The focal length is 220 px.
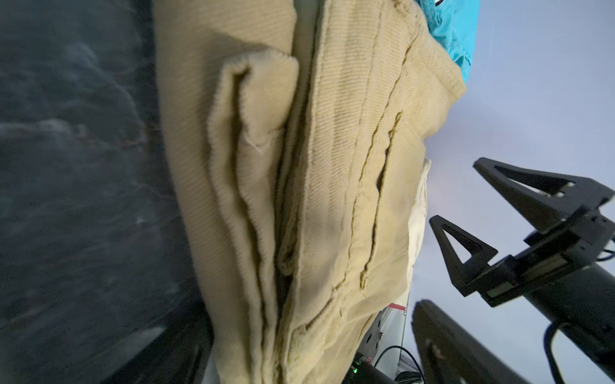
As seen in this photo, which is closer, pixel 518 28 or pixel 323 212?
pixel 323 212

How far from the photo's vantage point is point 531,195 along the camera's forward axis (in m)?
0.172

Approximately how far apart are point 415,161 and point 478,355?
0.138 meters

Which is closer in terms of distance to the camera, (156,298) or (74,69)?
(74,69)

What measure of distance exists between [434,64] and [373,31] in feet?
0.283

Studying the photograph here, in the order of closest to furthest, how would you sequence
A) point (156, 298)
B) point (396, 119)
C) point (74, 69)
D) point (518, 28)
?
point (74, 69) → point (156, 298) → point (396, 119) → point (518, 28)

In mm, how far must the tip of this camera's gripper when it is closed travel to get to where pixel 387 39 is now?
122

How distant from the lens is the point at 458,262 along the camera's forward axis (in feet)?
0.765

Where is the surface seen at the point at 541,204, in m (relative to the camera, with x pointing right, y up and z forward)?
(0.180, -0.011, 0.165)

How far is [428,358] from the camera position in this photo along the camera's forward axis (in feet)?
0.272

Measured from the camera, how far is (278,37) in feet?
0.215

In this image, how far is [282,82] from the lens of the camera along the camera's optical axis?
6.7cm

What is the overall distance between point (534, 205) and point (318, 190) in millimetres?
194

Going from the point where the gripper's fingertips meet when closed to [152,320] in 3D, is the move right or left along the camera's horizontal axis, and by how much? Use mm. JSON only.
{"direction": "left", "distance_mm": 58}

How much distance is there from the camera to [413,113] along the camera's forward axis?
0.501 ft

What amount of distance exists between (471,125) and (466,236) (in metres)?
0.266

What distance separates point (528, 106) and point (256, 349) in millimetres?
505

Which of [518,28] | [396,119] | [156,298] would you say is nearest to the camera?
[156,298]

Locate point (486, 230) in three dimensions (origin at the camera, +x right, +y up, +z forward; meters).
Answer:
(0.339, -0.073, 0.408)

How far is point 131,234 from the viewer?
0.071 m

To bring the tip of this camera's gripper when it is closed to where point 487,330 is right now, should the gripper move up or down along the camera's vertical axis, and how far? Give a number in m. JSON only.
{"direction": "down", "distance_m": 0.206}

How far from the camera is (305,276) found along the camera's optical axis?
0.296 feet

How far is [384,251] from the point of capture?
0.173 m

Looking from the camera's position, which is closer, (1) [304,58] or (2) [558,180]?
(1) [304,58]

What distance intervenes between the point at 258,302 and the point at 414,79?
14.7 centimetres

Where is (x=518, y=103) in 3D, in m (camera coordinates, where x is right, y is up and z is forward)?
(0.354, 0.135, 0.361)

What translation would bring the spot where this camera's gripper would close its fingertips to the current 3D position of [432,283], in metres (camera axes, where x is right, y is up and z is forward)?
(0.273, -0.144, 0.377)
